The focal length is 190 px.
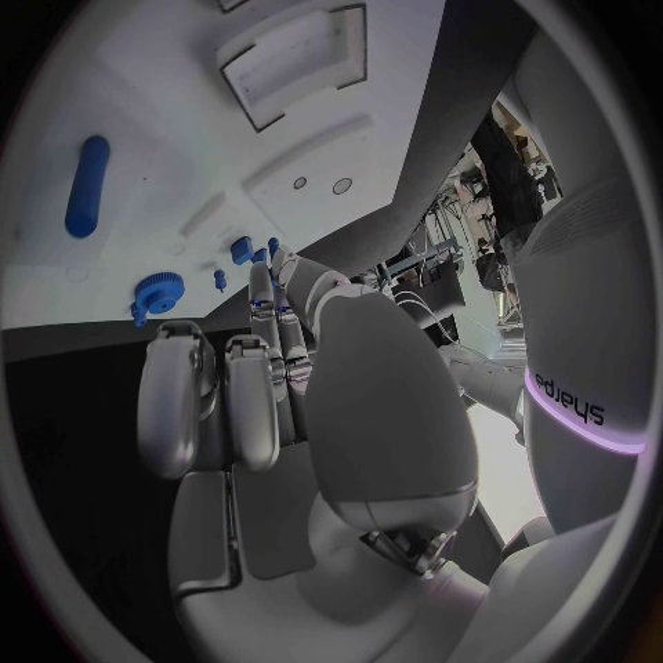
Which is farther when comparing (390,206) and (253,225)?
(390,206)

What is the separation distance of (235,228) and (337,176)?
109 mm

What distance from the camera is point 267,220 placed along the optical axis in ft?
0.582

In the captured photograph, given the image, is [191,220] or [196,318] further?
[196,318]

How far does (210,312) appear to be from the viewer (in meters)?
0.346

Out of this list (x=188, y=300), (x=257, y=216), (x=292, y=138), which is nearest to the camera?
(x=292, y=138)

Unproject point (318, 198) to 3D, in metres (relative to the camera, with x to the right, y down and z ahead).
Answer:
(-0.009, -0.114, 0.181)

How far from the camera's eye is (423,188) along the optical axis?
0.256 meters

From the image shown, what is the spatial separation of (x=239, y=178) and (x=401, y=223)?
36.1 cm

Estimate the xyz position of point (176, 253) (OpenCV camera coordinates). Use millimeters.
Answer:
(-150, -62, 144)

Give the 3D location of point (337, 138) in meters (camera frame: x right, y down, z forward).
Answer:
(0.009, -0.122, 0.117)

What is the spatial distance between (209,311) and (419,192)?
1.406 ft

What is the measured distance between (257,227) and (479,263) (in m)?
3.479

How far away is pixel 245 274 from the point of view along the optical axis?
26.6 cm

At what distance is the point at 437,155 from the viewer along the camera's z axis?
18.0cm

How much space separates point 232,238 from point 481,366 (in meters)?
0.590

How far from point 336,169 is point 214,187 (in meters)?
0.107

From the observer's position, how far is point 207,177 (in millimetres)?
101

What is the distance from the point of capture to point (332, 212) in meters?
0.221

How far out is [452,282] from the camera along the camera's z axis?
1244 millimetres

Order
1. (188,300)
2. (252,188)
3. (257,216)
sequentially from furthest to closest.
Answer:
(188,300) > (257,216) > (252,188)

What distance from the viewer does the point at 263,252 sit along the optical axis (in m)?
0.215
